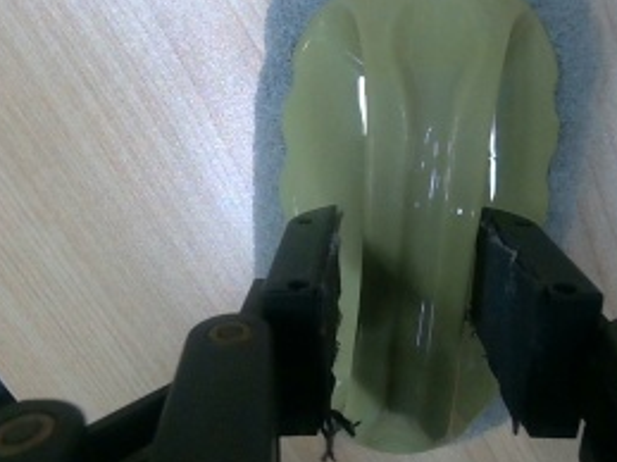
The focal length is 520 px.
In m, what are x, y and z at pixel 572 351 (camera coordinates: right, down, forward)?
(0.039, 0.018, 0.072)

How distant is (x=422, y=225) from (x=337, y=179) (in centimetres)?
2.1

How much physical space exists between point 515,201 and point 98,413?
157mm

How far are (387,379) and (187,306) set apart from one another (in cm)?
8.6

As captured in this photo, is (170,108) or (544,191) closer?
(544,191)

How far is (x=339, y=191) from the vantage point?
0.105 metres

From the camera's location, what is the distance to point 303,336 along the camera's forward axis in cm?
7.7

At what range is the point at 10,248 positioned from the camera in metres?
0.172

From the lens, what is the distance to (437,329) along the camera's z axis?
0.096 meters

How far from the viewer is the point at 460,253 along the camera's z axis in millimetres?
92

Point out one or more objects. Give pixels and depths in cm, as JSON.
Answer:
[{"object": "scrubber", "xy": [425, 96], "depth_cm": 8.8}]

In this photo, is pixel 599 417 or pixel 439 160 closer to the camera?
pixel 599 417

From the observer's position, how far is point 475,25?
8.5 cm

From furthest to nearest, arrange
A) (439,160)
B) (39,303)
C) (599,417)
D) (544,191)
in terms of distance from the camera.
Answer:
(39,303) → (544,191) → (439,160) → (599,417)

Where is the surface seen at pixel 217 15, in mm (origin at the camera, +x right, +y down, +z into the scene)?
(-24, -57, 140)

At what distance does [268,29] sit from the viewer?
0.455 feet

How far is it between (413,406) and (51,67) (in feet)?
0.436

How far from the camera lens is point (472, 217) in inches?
3.57
